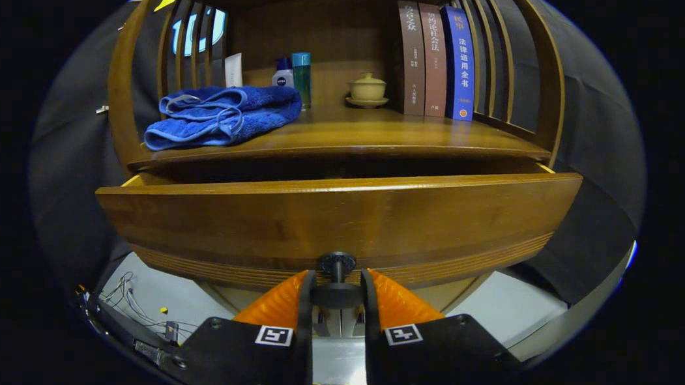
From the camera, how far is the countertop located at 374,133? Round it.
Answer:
20 cm
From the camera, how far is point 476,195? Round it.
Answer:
12 cm
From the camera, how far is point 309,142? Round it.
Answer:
17 cm
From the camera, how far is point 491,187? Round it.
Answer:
12 cm
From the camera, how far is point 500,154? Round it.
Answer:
16 cm
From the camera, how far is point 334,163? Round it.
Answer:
17 cm
